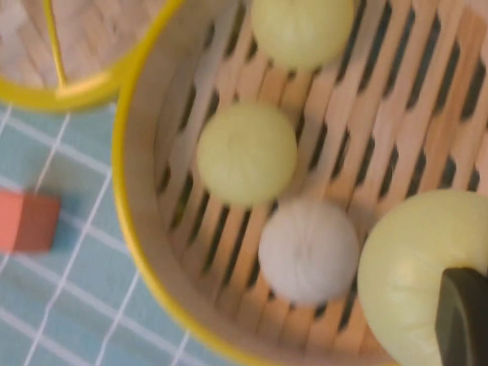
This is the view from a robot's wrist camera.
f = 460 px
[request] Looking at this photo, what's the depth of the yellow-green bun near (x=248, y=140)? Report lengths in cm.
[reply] 24.1 cm
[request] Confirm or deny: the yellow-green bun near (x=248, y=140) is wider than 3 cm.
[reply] yes
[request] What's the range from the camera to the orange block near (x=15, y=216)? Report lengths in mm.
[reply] 296 mm
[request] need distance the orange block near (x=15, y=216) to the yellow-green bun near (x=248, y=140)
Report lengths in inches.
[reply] 6.7 in
